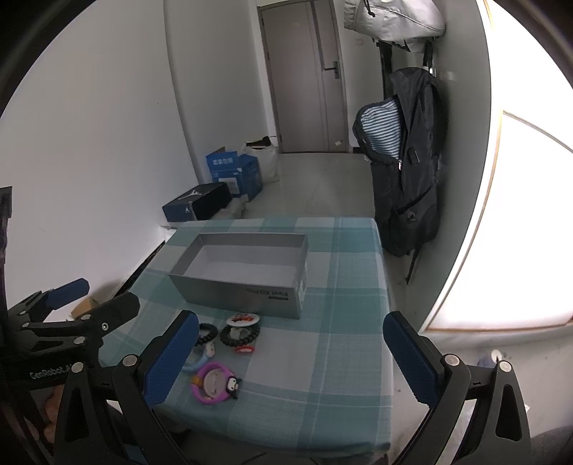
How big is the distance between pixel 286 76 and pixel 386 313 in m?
2.64

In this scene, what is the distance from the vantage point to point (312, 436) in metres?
0.15

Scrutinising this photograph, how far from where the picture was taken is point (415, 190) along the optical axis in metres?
0.43

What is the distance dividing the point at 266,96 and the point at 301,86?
1.382ft

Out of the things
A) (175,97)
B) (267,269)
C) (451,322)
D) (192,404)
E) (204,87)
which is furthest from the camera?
(204,87)

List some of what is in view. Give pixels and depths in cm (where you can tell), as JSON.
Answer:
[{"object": "round badge", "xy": [243, 321], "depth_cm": 25.7}, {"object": "purple ring", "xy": [212, 385]}]

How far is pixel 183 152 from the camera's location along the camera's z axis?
1208mm

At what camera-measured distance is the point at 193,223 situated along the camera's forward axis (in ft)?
1.65

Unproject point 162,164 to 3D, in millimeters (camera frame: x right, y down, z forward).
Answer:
(-765, -490, 1064)

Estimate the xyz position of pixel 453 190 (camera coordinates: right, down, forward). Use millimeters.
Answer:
(338, -121, 362)

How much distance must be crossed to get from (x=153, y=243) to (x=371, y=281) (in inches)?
47.45

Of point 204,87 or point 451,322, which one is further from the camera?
point 204,87

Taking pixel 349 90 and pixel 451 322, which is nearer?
pixel 451 322

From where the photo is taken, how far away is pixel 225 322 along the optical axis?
280 millimetres

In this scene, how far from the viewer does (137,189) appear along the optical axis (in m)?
0.93

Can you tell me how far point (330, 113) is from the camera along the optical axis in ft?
6.93

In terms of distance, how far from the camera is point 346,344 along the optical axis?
0.23 m

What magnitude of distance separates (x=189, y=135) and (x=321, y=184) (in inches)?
41.42
